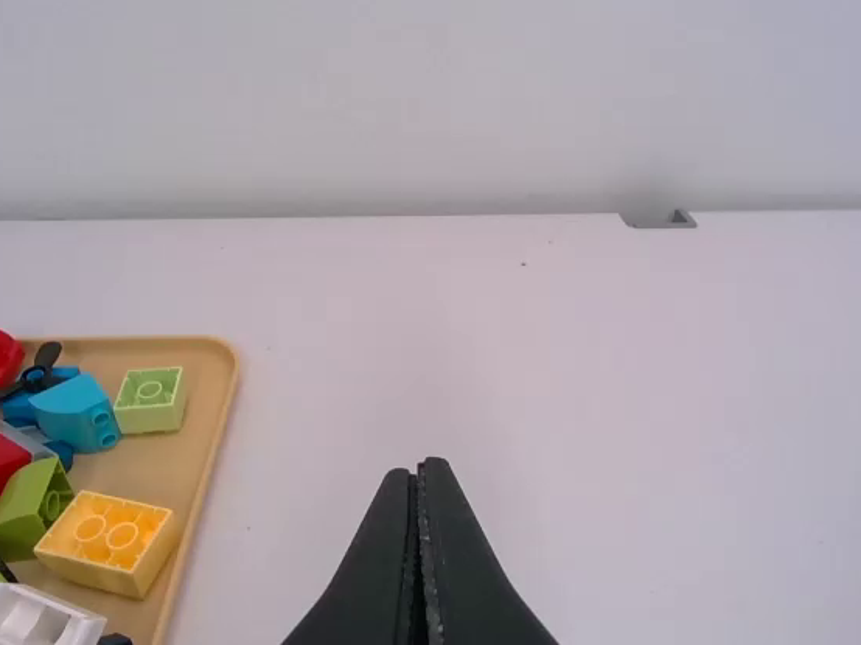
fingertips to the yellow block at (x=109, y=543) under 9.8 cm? no
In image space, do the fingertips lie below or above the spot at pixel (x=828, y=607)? above
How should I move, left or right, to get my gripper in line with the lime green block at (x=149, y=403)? left
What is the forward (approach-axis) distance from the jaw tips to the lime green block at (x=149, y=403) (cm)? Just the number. 19.7
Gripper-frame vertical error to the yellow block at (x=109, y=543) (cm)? down: 14.5
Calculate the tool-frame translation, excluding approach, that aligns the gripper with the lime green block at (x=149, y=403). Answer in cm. left: 14.5 and down: 13.5
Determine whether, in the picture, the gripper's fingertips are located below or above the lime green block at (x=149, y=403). below
